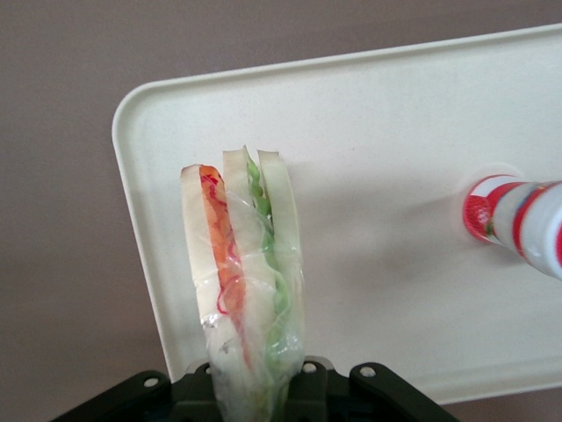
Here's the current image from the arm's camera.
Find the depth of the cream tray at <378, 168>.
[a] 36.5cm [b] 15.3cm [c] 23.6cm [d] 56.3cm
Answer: [c] 23.6cm
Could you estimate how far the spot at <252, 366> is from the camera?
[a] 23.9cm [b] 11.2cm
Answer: [b] 11.2cm
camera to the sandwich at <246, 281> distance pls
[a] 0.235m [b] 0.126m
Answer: [b] 0.126m
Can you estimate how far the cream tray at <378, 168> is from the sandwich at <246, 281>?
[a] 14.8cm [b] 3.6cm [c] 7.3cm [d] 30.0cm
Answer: [a] 14.8cm
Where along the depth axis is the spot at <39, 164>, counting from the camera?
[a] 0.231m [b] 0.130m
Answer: [a] 0.231m
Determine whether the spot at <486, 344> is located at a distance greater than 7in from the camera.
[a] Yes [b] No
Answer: [a] Yes
